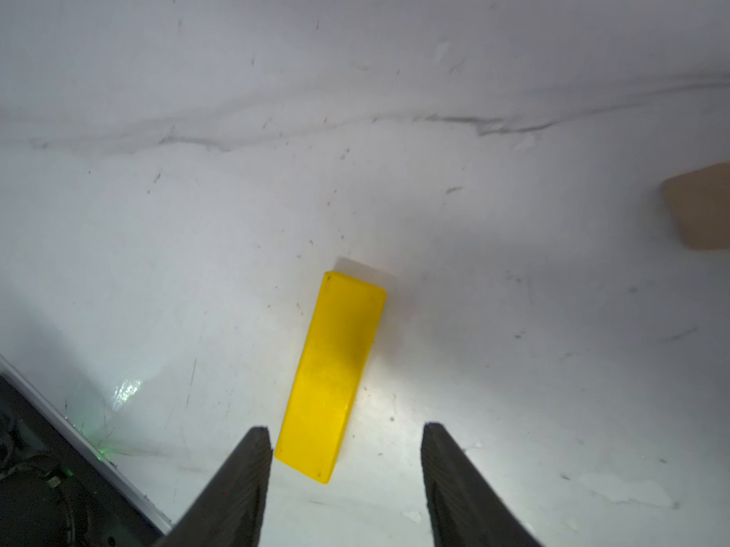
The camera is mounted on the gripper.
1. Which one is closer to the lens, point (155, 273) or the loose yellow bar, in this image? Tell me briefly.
The loose yellow bar sits closer.
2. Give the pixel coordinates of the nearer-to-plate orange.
I can't find the nearer-to-plate orange in this picture.
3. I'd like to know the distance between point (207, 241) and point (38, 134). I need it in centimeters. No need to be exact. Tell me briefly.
Looks like 15cm.
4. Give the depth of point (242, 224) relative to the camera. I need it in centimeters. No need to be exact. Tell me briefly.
Roughly 17cm.
